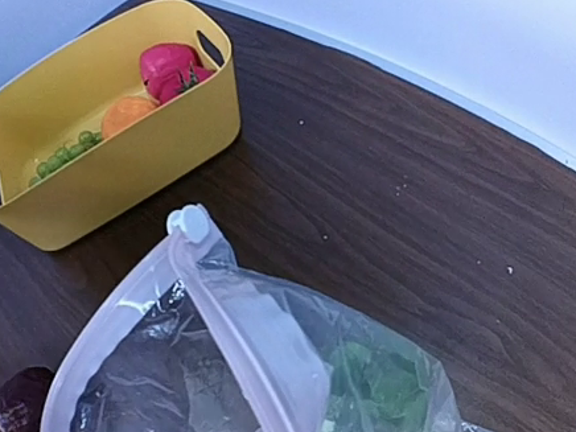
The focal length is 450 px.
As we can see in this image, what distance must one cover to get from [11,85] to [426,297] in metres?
0.527

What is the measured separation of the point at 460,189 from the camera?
43.9 cm

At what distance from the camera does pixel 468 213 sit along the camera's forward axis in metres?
0.423

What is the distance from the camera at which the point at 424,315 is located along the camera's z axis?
0.376 metres

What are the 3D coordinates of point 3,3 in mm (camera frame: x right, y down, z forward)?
(-482, -371, 600)

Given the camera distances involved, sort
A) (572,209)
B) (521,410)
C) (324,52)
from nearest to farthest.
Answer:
(521,410) < (572,209) < (324,52)

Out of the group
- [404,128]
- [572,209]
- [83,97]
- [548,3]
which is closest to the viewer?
[548,3]

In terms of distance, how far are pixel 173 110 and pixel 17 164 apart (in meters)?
0.267

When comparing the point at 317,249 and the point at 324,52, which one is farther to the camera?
the point at 324,52

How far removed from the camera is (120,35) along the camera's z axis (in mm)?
509

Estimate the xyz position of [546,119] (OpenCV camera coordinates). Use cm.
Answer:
(29.5, -11.6, 44.9)

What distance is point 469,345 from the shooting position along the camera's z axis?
1.166ft

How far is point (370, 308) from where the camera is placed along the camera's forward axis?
1.264ft

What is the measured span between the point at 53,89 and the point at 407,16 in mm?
444

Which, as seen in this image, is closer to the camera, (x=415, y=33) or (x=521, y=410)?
(x=521, y=410)

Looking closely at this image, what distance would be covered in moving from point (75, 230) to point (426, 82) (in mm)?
445

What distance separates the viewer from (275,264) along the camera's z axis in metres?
0.420

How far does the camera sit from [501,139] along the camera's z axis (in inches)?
18.43

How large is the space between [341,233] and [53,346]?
12.40 inches

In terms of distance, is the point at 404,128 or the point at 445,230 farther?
the point at 404,128

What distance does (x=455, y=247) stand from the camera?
40.6cm

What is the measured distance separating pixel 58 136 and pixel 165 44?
0.188m

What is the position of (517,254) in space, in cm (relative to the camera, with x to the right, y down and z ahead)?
(22.1, 3.4, 39.4)
